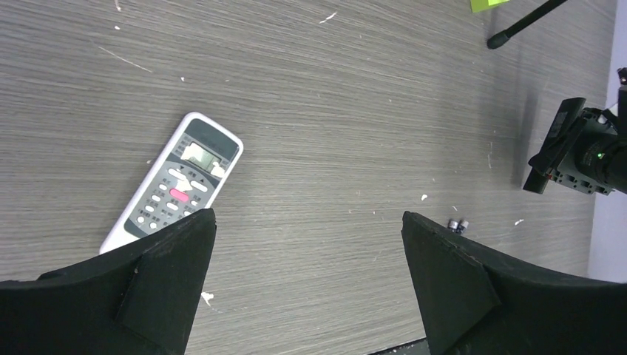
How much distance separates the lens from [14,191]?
0.21 meters

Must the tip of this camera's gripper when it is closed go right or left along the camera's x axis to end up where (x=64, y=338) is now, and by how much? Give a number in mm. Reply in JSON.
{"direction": "left", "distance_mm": 45}

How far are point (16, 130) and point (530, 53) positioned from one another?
0.64m

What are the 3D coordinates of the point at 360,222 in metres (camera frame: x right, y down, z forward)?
(0.053, 0.050, 0.361)

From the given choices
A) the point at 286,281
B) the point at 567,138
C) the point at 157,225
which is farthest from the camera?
the point at 567,138

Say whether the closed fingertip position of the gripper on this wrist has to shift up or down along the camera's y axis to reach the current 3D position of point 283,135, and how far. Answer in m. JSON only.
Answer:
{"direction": "up", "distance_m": 0.059}

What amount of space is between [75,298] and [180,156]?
20.1cm

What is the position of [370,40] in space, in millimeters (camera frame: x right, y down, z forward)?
(62, -152, 351)

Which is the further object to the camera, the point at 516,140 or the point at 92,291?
the point at 516,140

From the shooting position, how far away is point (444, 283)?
10.2 centimetres

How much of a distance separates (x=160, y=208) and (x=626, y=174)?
0.45 m

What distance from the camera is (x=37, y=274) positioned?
0.22 meters

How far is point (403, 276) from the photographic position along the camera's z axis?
400 mm

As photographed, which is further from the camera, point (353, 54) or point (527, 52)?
point (527, 52)

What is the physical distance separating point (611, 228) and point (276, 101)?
758 millimetres

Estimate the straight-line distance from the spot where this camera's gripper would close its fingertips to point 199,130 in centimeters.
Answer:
14.9

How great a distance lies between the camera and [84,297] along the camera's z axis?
6.5 cm

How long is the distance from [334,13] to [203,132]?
186 mm

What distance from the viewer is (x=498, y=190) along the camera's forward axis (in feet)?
1.60

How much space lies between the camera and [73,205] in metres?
0.23

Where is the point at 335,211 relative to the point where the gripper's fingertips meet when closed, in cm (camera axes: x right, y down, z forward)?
(2.7, 1.8, 19.5)

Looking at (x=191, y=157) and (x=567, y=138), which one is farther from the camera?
(x=567, y=138)

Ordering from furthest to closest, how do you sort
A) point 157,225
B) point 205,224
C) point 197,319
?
point 197,319, point 157,225, point 205,224

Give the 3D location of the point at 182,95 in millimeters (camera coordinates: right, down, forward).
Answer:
(-108, -69, 262)

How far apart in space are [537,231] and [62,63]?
68.3 centimetres

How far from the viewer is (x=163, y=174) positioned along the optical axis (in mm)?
245

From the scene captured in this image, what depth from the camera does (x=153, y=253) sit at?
93 mm
